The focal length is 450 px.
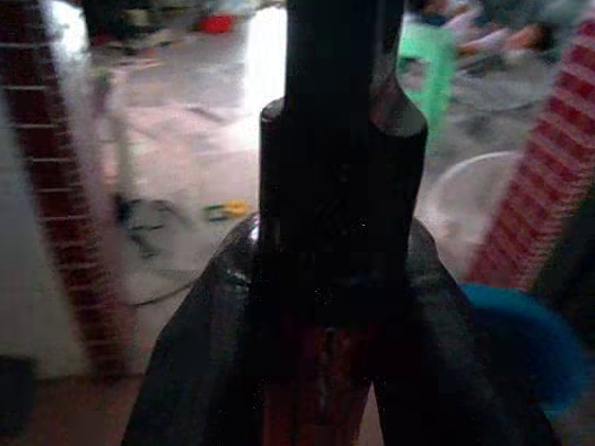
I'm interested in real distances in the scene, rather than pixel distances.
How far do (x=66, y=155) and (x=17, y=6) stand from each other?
7.29 inches

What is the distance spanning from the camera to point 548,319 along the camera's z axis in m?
0.834

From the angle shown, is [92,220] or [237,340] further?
[92,220]

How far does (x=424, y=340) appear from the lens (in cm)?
6.3

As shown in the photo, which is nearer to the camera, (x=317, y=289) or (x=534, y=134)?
(x=317, y=289)

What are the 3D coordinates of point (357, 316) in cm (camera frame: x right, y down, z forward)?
(0.9, 1.4, 6.9)

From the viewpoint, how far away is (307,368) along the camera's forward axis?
76mm

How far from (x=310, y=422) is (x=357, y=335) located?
2.5 centimetres

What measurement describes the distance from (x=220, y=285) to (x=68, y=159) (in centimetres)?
60.9

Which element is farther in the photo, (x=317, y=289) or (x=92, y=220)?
(x=92, y=220)

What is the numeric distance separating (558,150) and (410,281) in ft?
3.062

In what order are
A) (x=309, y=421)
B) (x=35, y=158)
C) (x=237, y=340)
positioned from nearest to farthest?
1. (x=237, y=340)
2. (x=309, y=421)
3. (x=35, y=158)

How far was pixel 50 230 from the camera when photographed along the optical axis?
0.657 metres

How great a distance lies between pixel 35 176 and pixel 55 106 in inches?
4.47

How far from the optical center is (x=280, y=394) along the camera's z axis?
0.265 feet

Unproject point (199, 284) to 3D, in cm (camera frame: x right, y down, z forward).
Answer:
(-1.6, 1.0, 7.2)

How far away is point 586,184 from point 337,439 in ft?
2.939

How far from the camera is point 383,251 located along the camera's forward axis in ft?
0.213

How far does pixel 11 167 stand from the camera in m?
0.596

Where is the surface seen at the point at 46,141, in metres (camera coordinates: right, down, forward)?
(-0.324, -0.106, 0.570)

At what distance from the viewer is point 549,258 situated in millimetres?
926

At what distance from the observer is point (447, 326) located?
63mm

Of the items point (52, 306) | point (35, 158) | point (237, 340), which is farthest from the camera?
point (52, 306)
